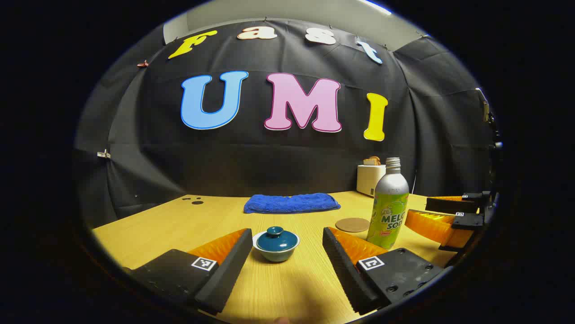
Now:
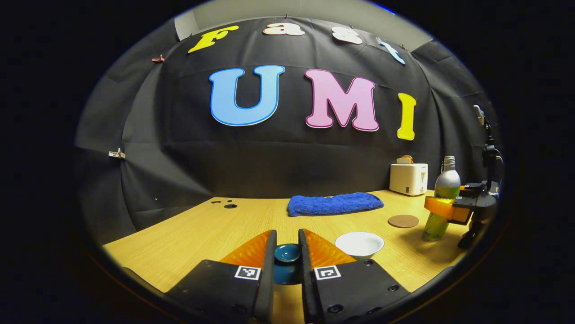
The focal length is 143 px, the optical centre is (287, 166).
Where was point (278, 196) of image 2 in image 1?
[243, 195]
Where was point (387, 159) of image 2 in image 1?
[354, 160]
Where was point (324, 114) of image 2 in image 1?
[283, 116]
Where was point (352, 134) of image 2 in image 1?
[314, 136]
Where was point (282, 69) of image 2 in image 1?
[245, 74]
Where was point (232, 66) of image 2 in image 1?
[202, 73]
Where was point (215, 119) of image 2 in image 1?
[184, 123]
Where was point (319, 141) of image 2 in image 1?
[279, 142]
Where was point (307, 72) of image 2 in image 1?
[269, 76]
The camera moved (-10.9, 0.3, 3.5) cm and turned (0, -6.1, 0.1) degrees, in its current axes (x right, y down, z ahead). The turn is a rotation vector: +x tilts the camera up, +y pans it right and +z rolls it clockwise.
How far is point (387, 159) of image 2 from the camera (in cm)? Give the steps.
Match in image 1: (354, 160)
Lens distortion: too large to triangulate
Depth by eye ≈ 61.3 cm
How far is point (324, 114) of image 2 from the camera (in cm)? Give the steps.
Match in image 1: (283, 116)
Lens distortion: too large to triangulate
Depth by eye ≈ 55.5 cm
